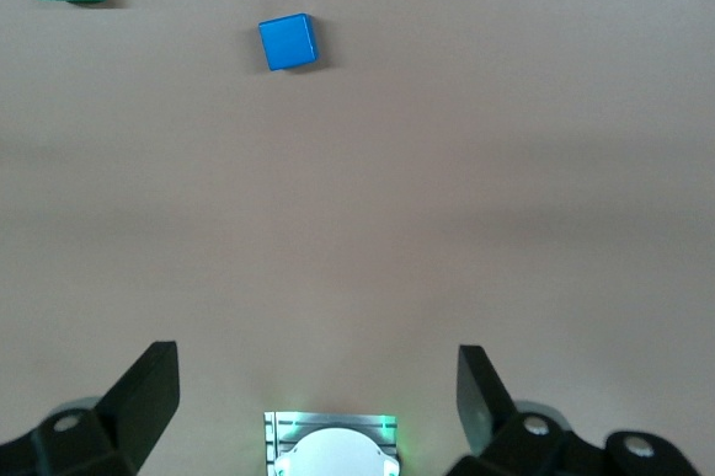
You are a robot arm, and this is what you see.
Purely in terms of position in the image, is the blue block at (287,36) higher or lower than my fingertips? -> Higher.
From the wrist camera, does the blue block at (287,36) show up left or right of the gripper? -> Left.
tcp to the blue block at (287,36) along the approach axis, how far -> Approximately 35 centimeters.
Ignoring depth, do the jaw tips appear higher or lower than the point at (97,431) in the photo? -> Higher.
